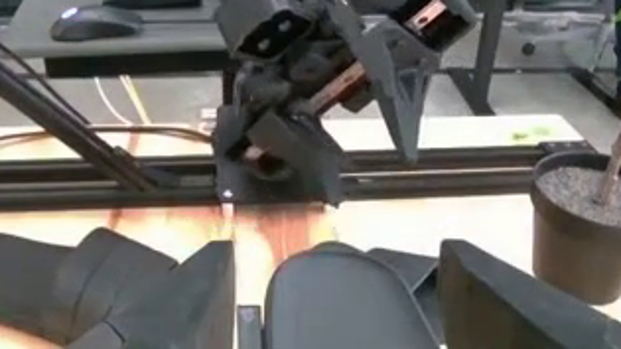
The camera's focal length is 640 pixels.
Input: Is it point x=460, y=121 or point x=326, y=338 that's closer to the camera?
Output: point x=326, y=338
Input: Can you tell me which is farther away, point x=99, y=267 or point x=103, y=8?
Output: point x=103, y=8
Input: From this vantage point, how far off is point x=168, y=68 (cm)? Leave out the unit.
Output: 92.4
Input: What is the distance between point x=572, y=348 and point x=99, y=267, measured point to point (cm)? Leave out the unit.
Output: 46.2
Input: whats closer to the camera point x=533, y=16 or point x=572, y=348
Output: point x=572, y=348
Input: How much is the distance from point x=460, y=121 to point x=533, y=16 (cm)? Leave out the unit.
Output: 298.7
